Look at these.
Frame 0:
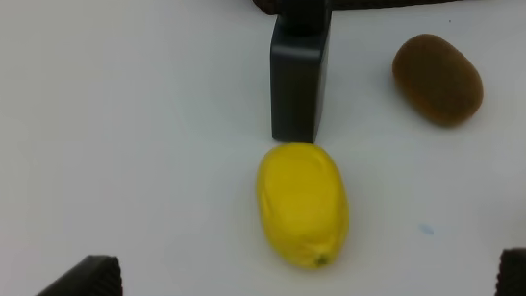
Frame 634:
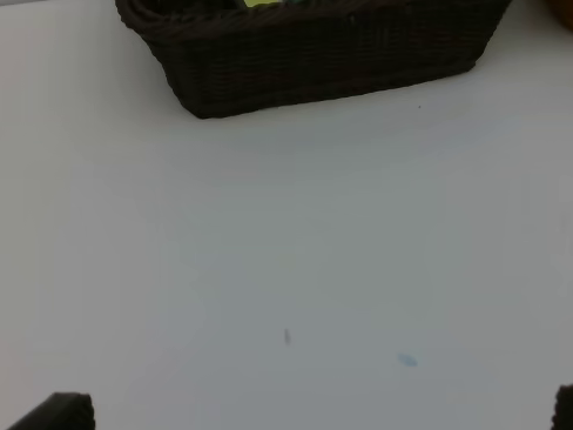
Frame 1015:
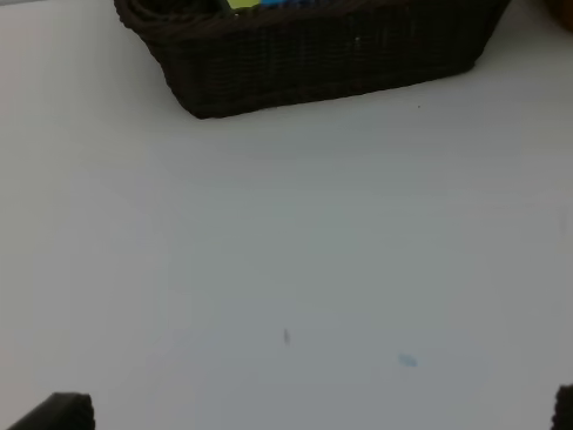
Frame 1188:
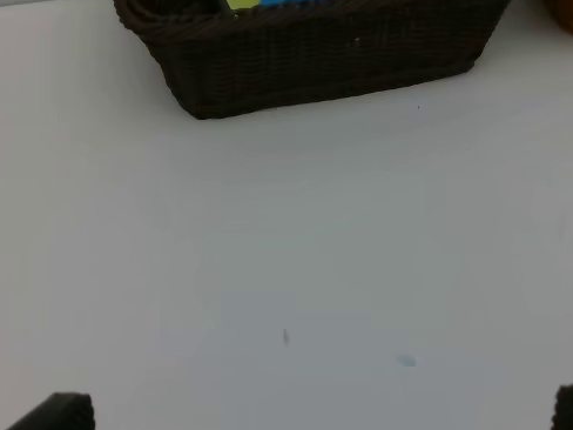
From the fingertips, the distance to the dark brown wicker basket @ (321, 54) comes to 40 cm.
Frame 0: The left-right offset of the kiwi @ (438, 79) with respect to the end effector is 11 cm to the right.
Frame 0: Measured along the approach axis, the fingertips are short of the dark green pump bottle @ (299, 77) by 25 cm.
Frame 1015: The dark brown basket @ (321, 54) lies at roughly 49 cm from the camera.
